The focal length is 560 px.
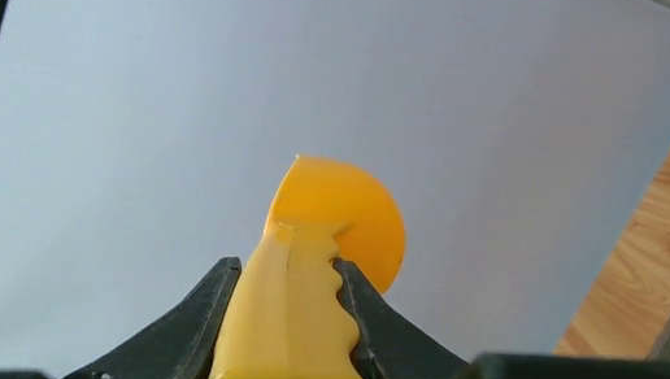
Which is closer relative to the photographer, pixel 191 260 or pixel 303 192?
pixel 303 192

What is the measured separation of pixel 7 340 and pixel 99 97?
450 mm

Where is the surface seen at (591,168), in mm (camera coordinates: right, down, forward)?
(371, -31, 847)

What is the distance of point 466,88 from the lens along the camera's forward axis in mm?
822

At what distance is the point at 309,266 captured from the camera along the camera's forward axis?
12.7 cm

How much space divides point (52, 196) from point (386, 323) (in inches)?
33.96

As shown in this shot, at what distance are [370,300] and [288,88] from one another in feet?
2.391

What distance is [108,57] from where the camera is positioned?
0.792 m

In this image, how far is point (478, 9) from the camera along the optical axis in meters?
0.801

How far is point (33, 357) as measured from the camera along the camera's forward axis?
0.895m

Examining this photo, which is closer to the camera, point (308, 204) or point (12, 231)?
point (308, 204)

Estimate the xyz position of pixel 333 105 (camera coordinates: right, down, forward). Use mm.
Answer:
(-5, -122, 822)

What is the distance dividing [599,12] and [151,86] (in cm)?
63.9

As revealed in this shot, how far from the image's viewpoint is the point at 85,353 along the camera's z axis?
2.941ft

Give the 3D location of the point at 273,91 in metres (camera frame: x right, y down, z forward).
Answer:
(-0.092, -0.143, 0.815)

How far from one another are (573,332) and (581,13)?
17.56 inches

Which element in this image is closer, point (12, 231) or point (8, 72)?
point (8, 72)

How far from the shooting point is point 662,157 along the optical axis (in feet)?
2.777

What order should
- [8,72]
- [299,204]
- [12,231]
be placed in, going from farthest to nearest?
[12,231] → [8,72] → [299,204]

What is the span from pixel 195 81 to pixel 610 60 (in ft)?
1.933

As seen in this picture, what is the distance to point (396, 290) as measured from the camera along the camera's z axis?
88.3 centimetres

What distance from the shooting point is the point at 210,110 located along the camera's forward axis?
81.6 cm

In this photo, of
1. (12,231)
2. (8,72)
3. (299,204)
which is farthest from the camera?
(12,231)
